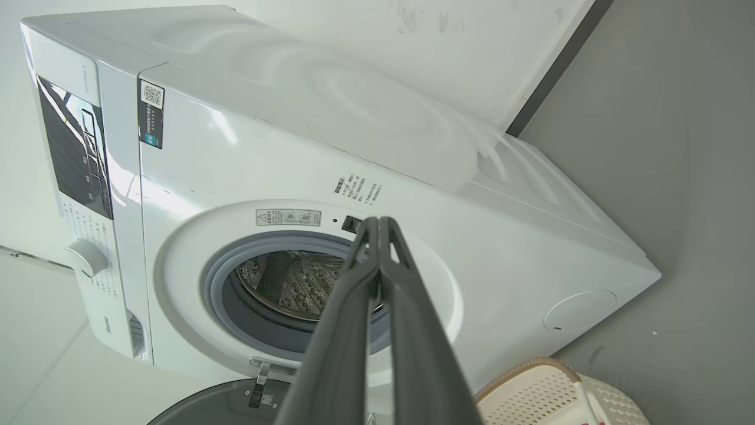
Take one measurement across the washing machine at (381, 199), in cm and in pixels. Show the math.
Physical span ~ 88.8 cm
Opposite edges: (58, 190), (595, 205)
Span in pixels = sqrt((595 - 58)**2 + (205 - 190)**2) = 537 px
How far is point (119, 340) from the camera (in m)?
0.558
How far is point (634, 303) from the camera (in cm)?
46.2
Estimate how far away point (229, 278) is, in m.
0.534
